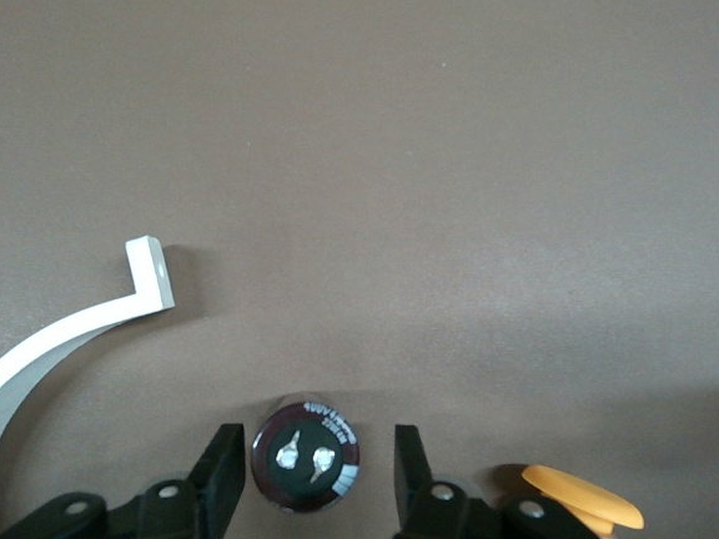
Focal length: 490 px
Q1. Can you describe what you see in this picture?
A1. A plain grey-brown surface holds a curved white piece on the left, a round dark object with white lettering near the bottom centre, and a yellow rounded object at the lower right, with two black gripper fingers at the bottom edge.

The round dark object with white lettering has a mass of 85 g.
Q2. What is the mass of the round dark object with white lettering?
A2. 85 g

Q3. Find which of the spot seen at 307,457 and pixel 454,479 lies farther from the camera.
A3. Pixel 454,479.

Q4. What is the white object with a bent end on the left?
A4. It is a curved white strip with a short upright piece at its end.

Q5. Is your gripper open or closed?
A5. My gripper is open, with a gap between its two black fingers.

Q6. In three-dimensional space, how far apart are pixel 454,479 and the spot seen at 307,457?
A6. Around 7.3 cm.

